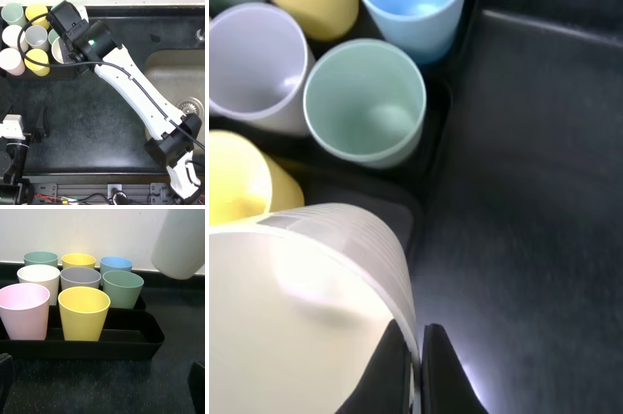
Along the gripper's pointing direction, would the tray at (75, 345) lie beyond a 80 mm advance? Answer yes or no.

Yes.

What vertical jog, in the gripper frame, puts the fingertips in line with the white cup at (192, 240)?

Up by 57 mm.

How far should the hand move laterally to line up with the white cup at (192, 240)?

Right by 91 mm.

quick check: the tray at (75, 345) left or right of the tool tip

Left.

